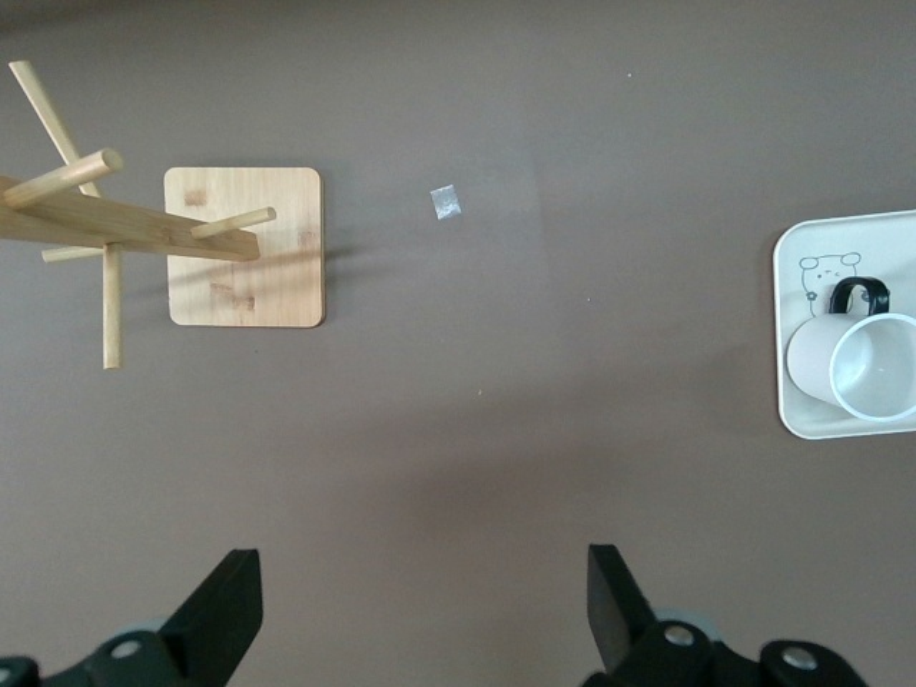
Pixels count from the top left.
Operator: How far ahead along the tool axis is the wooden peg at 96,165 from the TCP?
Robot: 8.4 cm.
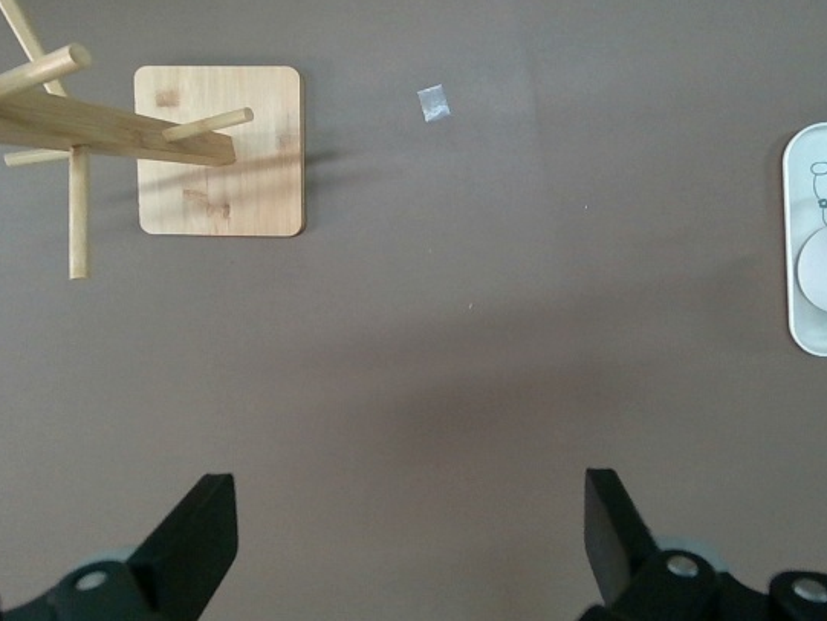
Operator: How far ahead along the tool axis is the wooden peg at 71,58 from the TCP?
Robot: 8.3 cm.
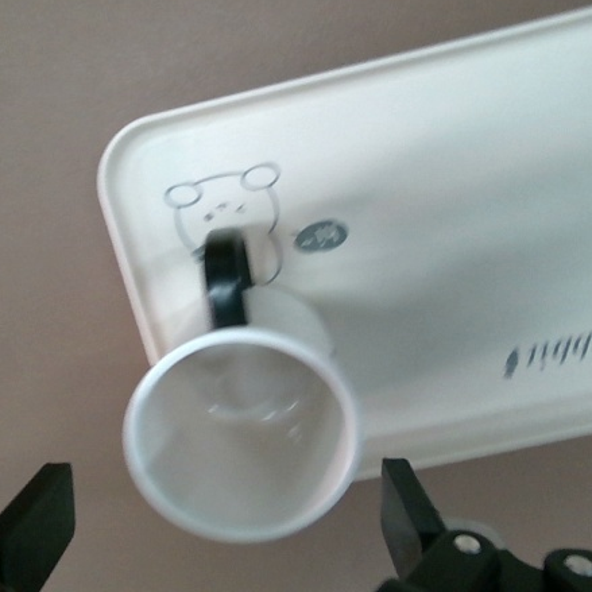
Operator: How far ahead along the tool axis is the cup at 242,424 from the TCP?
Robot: 12.6 cm.
